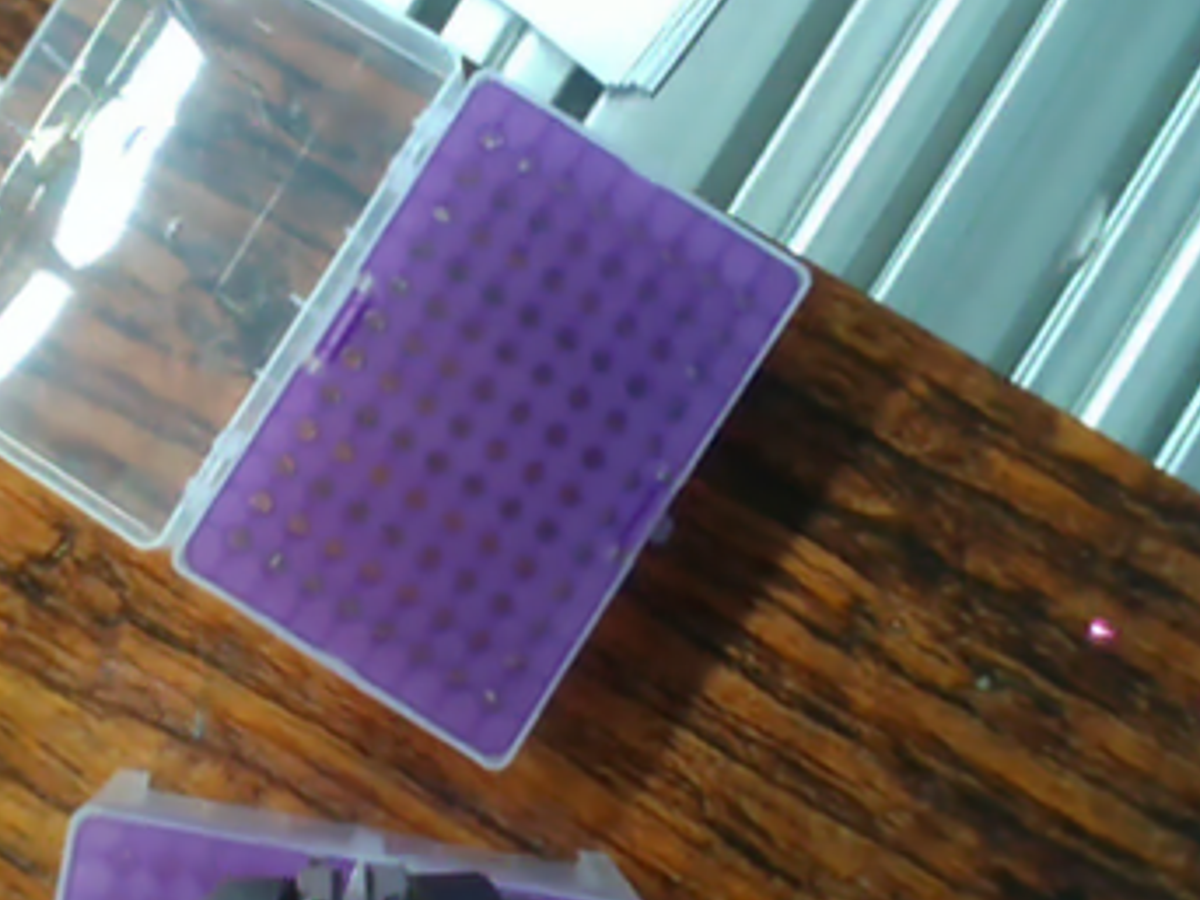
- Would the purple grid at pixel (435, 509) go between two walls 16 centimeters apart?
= yes
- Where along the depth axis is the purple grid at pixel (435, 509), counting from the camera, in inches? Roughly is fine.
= 13
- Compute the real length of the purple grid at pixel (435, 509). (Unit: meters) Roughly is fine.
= 0.12
